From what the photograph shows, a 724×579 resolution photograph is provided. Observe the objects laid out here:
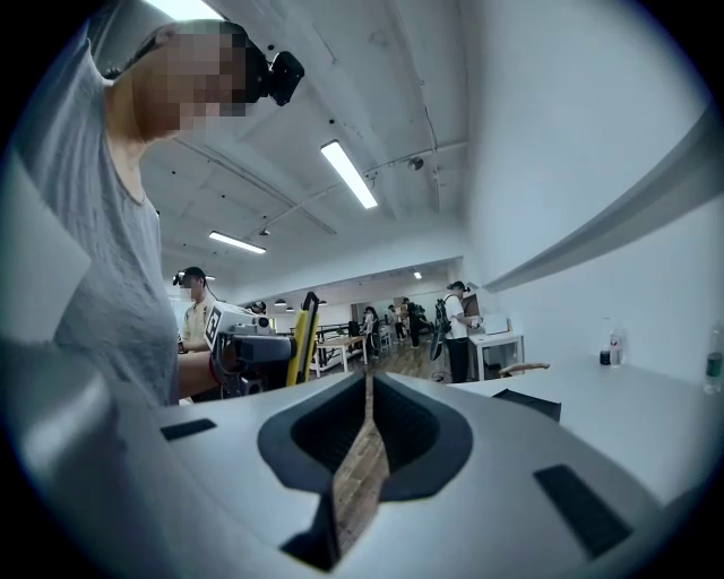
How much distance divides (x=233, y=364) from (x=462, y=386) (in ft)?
3.513

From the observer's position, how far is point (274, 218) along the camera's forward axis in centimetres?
250.9

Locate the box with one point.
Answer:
(529, 404)

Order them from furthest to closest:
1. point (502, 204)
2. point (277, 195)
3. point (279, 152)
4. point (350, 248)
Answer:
1. point (350, 248)
2. point (277, 195)
3. point (279, 152)
4. point (502, 204)

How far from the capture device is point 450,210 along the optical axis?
2.981 meters

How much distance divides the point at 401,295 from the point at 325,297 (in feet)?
8.610

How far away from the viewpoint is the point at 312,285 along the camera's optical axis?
4068mm

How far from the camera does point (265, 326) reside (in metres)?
0.249

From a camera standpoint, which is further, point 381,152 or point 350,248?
point 350,248

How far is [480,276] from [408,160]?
2064 mm

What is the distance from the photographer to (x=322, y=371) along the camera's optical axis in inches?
144.76

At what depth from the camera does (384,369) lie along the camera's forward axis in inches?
139.70

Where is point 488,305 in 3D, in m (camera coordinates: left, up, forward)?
(-1.948, -0.276, 2.463)

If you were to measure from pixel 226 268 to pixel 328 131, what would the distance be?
6138 mm

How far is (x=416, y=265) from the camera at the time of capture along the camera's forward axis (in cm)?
318.9

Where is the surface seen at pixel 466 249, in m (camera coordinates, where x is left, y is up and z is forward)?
(-1.775, 0.723, 2.824)

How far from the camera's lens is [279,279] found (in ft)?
14.816

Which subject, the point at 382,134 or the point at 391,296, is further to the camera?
the point at 391,296
